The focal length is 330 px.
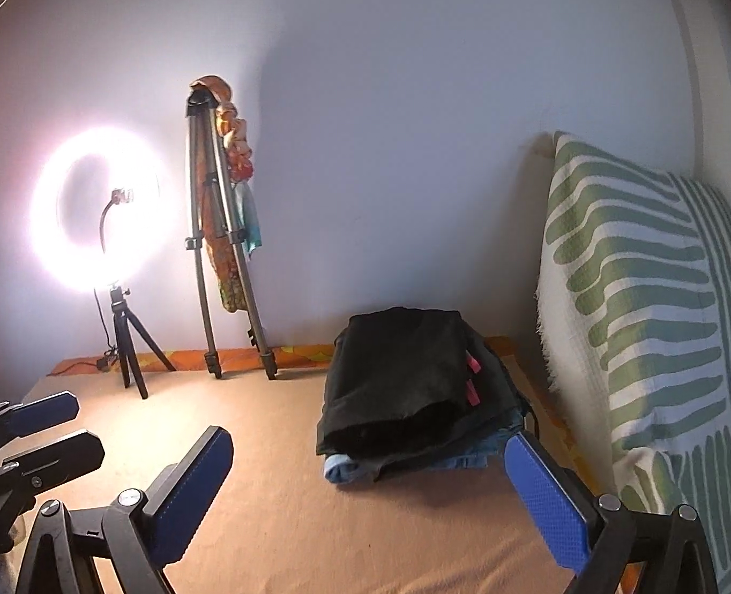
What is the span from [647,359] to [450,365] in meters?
0.255

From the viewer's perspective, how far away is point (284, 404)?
0.466m

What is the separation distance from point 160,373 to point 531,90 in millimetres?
841

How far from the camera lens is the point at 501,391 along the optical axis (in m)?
0.337

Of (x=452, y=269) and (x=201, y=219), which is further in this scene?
(x=452, y=269)

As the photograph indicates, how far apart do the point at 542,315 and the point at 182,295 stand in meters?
0.629

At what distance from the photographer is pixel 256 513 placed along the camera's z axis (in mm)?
291

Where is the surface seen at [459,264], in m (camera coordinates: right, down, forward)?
(0.160, -0.057, 0.559)

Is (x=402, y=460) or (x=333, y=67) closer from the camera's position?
(x=402, y=460)

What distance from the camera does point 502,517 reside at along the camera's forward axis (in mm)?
265

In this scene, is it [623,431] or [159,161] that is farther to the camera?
[159,161]

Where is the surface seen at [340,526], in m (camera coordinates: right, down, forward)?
(-0.026, 0.230, 0.277)

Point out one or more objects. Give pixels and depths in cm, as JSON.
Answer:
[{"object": "small tripod", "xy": [121, 320], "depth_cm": 44.8}, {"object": "tan sheet", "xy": [310, 540], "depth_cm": 26.2}, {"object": "green-striped pillow", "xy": [647, 305], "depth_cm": 31.3}]

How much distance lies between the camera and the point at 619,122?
450 mm

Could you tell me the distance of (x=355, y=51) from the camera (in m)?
0.413

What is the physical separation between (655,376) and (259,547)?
19.06 inches

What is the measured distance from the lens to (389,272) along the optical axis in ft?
1.844

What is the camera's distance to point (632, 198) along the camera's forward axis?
14.59 inches
